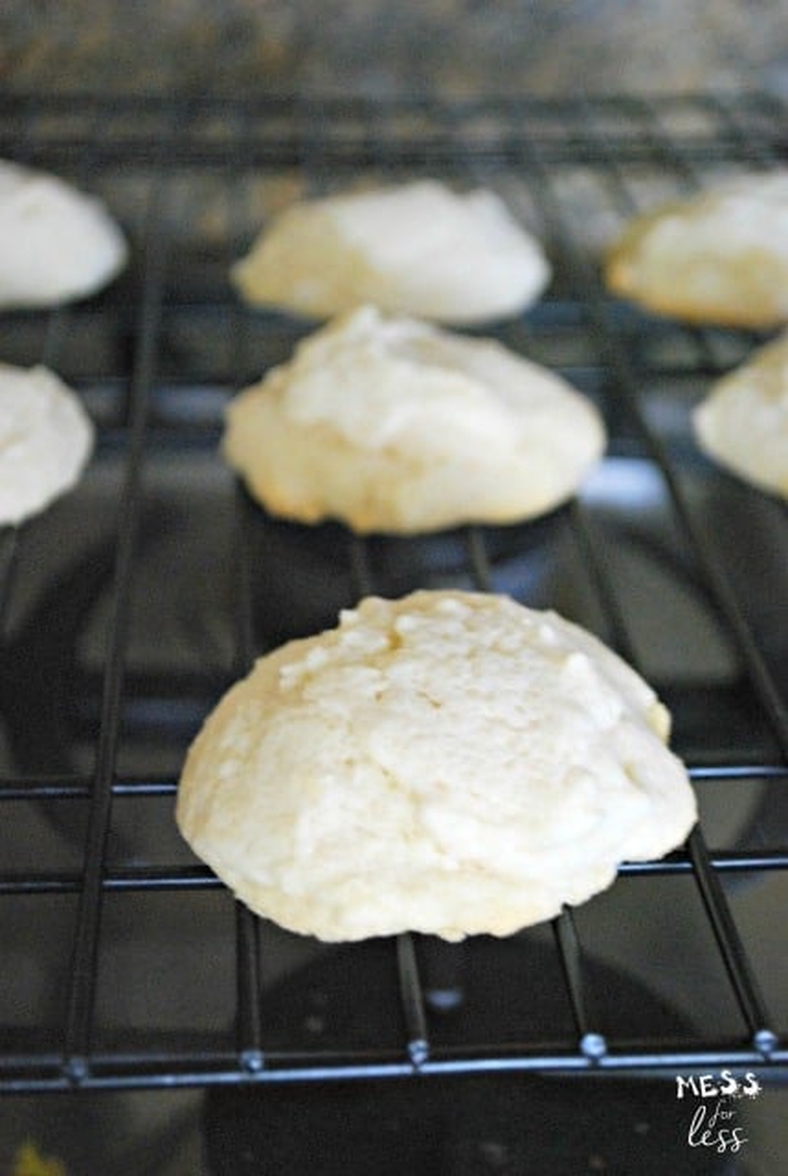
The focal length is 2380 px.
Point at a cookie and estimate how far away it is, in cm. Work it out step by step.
Position in the image: (434, 772)
Edges: (177, 802), (665, 750)
Size in pixels = √((665 - 177)² + (802 - 750)²) = 491 px
Actual size ≈ 6.0 cm
Depth = focal length × actual size / size in pixels = 2380 × 6.0 / 491 = 29.1 cm
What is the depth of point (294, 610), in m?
0.36
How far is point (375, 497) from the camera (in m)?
0.37
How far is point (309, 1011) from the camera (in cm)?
29.2
